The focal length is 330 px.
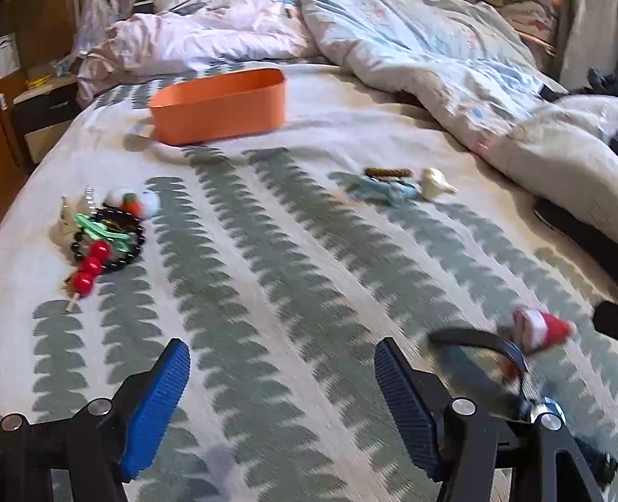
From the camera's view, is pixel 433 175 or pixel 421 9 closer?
pixel 433 175

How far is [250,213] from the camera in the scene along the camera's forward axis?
31.1cm

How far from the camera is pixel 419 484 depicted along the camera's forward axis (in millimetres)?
138

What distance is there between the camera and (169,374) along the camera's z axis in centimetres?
8.5

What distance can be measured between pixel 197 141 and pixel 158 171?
8.3cm

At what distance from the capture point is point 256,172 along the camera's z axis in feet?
1.181

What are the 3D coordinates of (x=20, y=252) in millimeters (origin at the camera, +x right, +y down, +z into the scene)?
(-293, 0, 240)

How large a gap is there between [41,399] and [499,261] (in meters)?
0.372

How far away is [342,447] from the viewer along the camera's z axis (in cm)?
15.7

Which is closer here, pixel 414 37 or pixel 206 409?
pixel 206 409

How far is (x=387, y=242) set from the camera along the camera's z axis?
10.16 inches

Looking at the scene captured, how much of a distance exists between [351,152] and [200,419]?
13.00 inches

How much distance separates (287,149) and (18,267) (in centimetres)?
32.1

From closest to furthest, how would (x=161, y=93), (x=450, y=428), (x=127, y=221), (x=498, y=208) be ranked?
(x=450, y=428), (x=127, y=221), (x=498, y=208), (x=161, y=93)

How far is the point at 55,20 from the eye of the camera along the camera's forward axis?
0.924m

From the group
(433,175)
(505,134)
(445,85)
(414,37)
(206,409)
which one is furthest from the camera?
(414,37)

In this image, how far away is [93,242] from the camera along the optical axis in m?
0.237

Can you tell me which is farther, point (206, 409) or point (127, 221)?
point (127, 221)

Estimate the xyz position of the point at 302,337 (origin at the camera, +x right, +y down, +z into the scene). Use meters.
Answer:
(-0.004, 0.056, 0.208)

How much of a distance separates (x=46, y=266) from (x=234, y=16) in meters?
0.961

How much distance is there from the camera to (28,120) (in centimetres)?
99.6

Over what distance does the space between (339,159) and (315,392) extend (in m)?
0.272

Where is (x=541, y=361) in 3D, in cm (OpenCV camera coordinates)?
(17.5, 7.9, 18.8)
